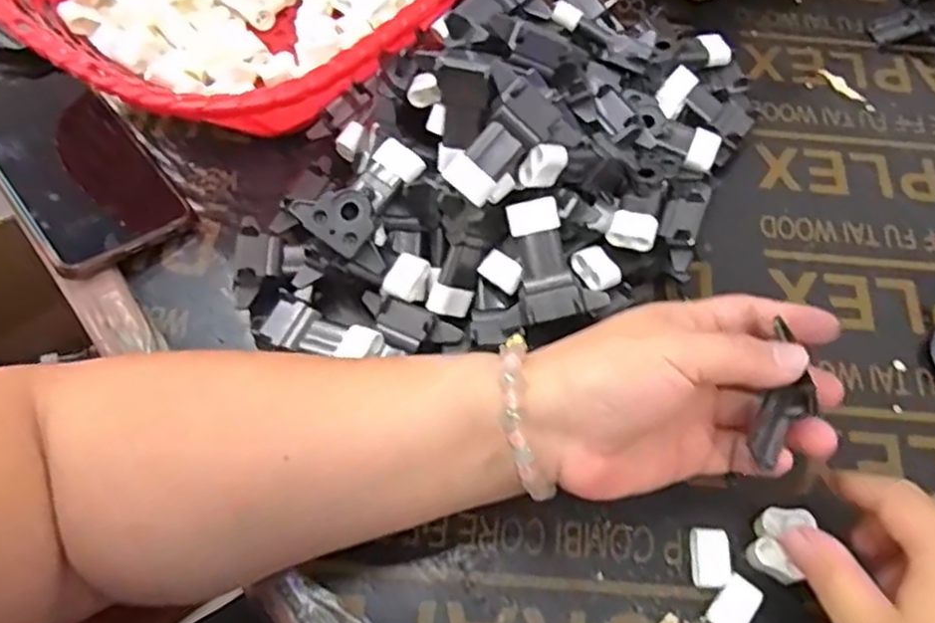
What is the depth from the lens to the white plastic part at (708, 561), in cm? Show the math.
Edge pixels: (708, 528), (712, 588)
Actual size across the line of sight ≈ 2.9 cm
Size in the image = sqrt((712 - 708)^2 + (588 - 528)^2) = 60 px
Focal length ≈ 710 px
Distance = focal length * actual size / size in the image = 710 * 2.9 / 60 = 34.3 cm
